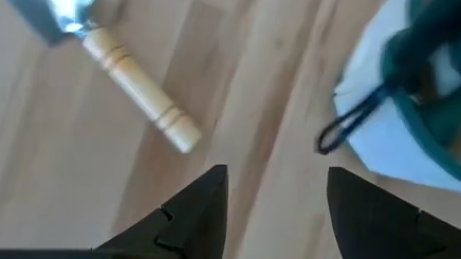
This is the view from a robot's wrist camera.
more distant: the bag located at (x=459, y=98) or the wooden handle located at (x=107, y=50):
wooden handle
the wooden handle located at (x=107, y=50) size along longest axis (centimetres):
9.6
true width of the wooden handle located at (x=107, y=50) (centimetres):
1.7
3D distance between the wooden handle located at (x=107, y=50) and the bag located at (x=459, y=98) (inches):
7.6
